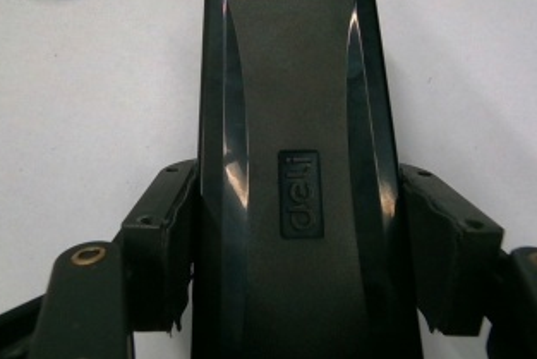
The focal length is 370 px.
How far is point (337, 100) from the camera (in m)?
0.08
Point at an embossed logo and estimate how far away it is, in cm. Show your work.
Location: (299, 174)
Edge pixels: (297, 152), (303, 238)
Span in the image = √((303 − 297)² + (238 − 152)²) = 86 px
Real span ≈ 1.8 cm
Depth = focal length × real span / span in the image = 370 × 1.8 / 86 = 7.7 cm
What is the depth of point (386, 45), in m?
0.13
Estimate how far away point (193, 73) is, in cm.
12.7
